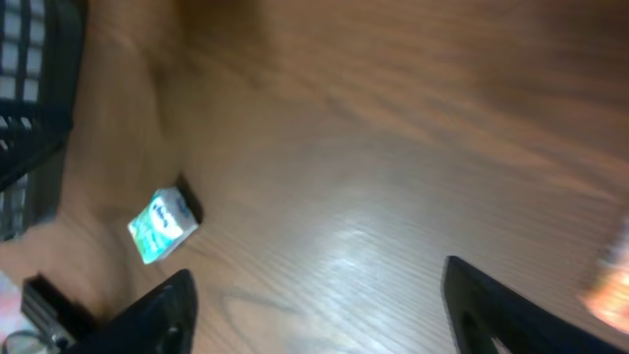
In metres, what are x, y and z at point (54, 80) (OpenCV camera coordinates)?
(-0.318, -0.118, 0.391)

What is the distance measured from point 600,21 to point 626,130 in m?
0.065

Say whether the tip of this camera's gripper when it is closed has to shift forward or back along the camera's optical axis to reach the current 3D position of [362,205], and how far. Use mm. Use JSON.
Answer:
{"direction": "forward", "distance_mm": 161}

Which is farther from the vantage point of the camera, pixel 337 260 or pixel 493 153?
pixel 337 260

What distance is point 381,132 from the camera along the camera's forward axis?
0.244 metres

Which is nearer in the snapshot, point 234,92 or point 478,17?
point 478,17

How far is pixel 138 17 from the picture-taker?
0.355 metres

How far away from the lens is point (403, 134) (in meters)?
0.237

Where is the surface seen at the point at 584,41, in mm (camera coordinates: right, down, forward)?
(160, -79, 186)

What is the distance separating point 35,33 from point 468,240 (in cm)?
48.3

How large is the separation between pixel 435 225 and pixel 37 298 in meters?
0.580

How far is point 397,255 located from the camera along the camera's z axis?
246mm

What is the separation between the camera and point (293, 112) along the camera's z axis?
0.909ft

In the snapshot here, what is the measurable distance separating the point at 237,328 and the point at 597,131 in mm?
339

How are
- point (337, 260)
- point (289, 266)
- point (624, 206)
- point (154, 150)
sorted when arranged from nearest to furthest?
point (624, 206) → point (337, 260) → point (289, 266) → point (154, 150)

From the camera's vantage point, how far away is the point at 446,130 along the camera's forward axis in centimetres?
22.4

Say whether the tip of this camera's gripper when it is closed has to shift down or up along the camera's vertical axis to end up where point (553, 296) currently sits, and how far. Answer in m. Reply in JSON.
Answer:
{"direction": "down", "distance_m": 0.043}

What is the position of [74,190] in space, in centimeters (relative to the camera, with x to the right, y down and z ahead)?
(-33.4, 2.1, 44.4)

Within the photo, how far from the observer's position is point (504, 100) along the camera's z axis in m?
0.206

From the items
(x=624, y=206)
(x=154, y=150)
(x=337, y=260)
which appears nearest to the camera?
(x=624, y=206)

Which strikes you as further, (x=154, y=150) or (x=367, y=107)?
(x=154, y=150)

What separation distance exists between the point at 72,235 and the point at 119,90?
23.3 centimetres

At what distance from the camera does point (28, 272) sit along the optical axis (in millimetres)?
526

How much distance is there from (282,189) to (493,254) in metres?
0.172

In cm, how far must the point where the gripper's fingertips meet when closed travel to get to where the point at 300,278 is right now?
20.2

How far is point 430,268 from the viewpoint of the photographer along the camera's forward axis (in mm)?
236

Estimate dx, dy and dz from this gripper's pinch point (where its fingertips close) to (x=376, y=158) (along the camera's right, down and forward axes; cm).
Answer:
(5.1, -4.8, 15.3)
